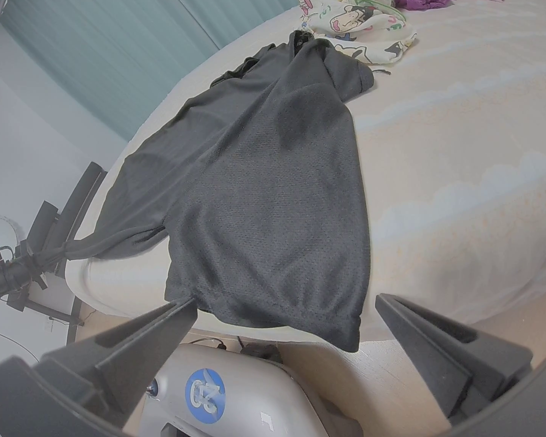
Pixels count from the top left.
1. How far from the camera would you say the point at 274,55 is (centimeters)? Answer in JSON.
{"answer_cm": 26.5}
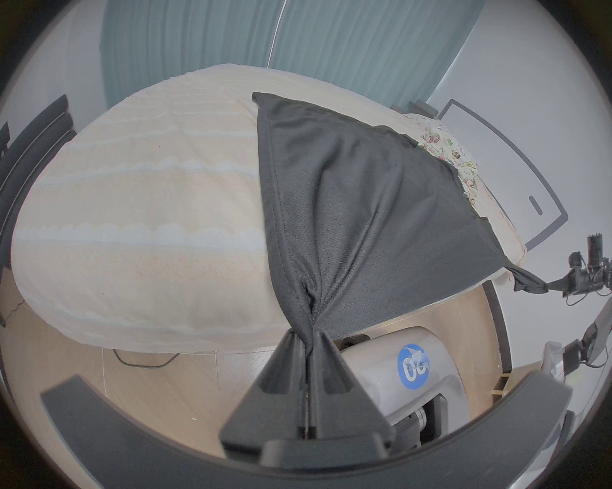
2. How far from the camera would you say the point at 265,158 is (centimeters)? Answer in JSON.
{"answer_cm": 15.0}
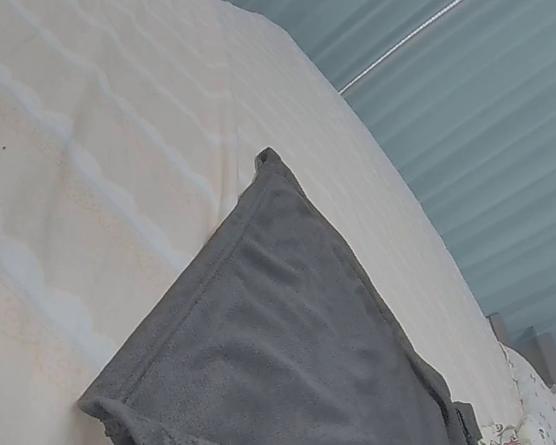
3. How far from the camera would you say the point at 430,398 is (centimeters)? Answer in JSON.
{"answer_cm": 39.3}
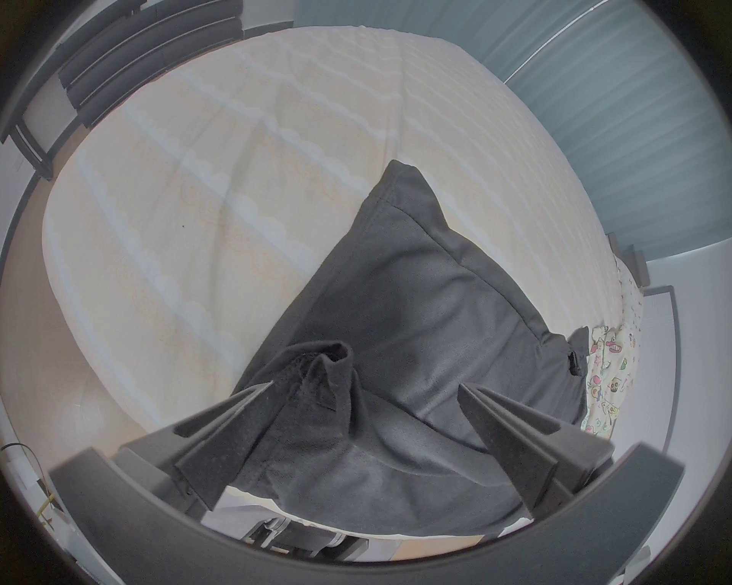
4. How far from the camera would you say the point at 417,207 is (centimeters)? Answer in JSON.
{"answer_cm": 15.1}
